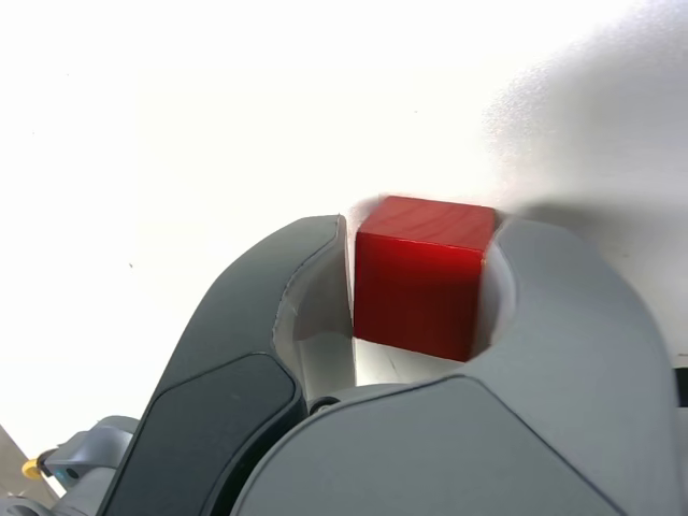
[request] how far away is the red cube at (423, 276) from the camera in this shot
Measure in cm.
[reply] I'd say 12 centimeters.
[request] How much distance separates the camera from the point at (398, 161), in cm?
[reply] Somewhere near 16 centimeters.
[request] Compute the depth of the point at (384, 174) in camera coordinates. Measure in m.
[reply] The depth is 0.16 meters.
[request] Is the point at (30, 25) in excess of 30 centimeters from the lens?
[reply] Nope.
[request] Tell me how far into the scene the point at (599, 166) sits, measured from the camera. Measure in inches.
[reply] I'd estimate 5 inches.
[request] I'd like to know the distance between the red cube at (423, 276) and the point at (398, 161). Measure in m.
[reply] approx 0.05 meters
